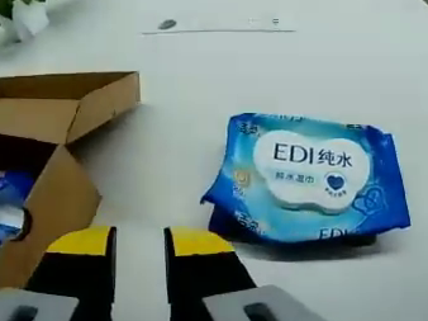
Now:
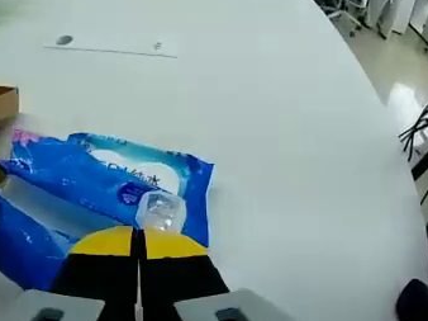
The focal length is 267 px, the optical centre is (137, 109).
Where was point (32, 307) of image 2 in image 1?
on the gripper
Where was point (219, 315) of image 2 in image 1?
on the gripper
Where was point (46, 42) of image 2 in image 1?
[144, 29]
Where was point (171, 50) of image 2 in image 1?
[287, 24]
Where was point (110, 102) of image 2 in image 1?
[249, 81]
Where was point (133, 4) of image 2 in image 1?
out of view
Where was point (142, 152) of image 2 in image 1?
[322, 129]
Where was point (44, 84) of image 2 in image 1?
[160, 70]
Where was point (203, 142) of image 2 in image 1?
[360, 116]
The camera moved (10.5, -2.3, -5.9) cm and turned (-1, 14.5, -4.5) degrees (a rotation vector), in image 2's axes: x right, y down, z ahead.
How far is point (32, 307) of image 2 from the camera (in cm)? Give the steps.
In image 1: it moves with the camera, so can't triangulate
Depth by eye ≈ 4.9 cm
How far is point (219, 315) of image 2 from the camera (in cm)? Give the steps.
In image 1: it moves with the camera, so can't triangulate
Depth by eye ≈ 4.9 cm
